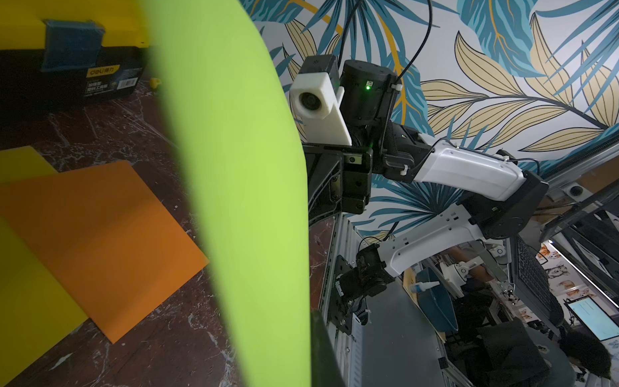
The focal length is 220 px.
(1) Need depth of the spot at pixel column 296, row 25 from the camera.
Solution: Around 639 mm
(2) In this picture, how far from the camera is the spot at pixel column 487, row 48?
Solution: Around 565 mm
(3) how far between the spot at pixel column 461, row 129 and the spot at pixel column 381, row 214
Solution: Around 354 mm
(4) Guess how far the spot at pixel column 546, row 138 is from the lens.
Solution: Around 622 mm
(5) Quick sanity check: the spot at pixel column 117, row 281 more than 130 mm out from the camera? Reply YES or NO.
Solution: YES
(6) Distance from the spot at pixel column 336, row 126 to the spot at pixel column 117, row 281?
Solution: Around 320 mm
(7) Which is more close to camera, the spot at pixel column 381, row 214 or the spot at pixel column 461, row 129?
Solution: The spot at pixel column 461, row 129
(8) quick q: the spot at pixel column 336, row 126 under 110 mm from the cam? Reply YES or NO.
Solution: NO
